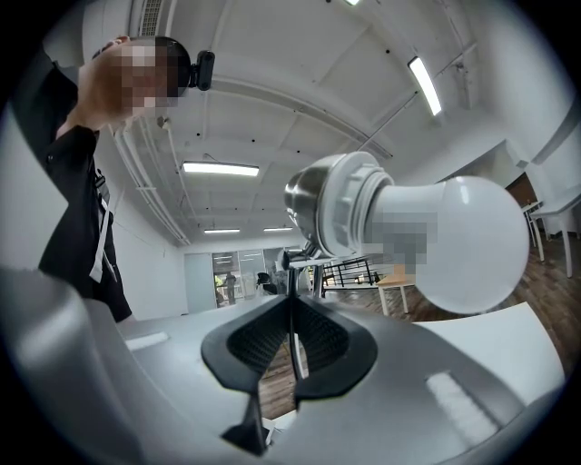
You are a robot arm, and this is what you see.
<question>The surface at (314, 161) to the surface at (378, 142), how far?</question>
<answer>161 centimeters</answer>
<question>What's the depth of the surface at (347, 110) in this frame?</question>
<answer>184 centimeters.</answer>
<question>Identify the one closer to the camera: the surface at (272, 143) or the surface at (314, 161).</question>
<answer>The surface at (272, 143) is closest.</answer>
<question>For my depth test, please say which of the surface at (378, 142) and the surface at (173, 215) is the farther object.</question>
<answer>The surface at (173, 215) sits farther back.</answer>
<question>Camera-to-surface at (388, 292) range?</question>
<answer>The surface at (388, 292) sits about 287 centimeters away.</answer>
